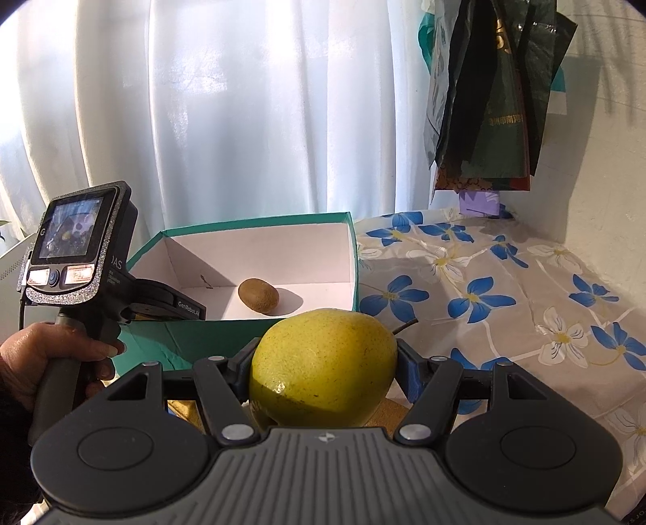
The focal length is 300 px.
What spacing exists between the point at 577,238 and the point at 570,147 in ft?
0.563

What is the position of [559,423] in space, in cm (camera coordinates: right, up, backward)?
(5.4, -3.5, -4.7)

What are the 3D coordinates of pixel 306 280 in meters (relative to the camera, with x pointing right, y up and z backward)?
(-0.028, -0.012, -0.439)

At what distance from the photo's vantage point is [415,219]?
1.912 feet

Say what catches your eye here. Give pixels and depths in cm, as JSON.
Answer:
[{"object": "hanging bags", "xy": [500, 117], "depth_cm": 31.5}]

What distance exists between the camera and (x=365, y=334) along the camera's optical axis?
10.3cm

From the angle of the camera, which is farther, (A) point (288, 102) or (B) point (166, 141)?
(A) point (288, 102)

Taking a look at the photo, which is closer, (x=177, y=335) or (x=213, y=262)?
(x=177, y=335)

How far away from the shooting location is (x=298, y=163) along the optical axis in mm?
571

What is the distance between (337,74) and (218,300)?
45.6 centimetres

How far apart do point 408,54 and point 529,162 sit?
0.321 meters

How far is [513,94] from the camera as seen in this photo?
285mm

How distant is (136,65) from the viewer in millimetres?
372

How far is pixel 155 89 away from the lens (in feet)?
1.297

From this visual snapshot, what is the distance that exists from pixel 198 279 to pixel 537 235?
0.647 m

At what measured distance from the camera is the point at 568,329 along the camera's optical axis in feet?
0.978

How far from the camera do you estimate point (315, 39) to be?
44.0cm

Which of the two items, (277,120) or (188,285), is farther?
(277,120)
